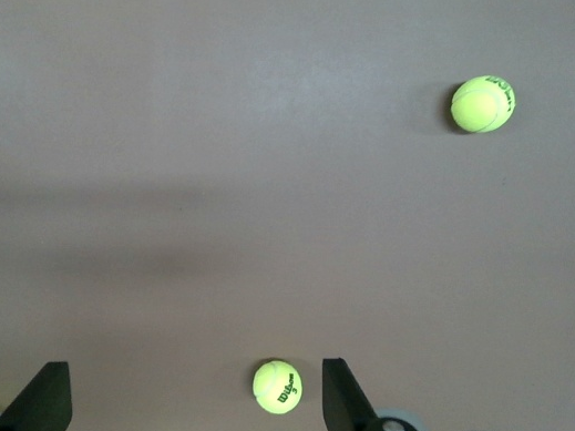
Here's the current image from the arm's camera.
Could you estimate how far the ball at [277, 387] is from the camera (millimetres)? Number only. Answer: 575
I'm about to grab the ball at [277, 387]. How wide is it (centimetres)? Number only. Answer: 6.8
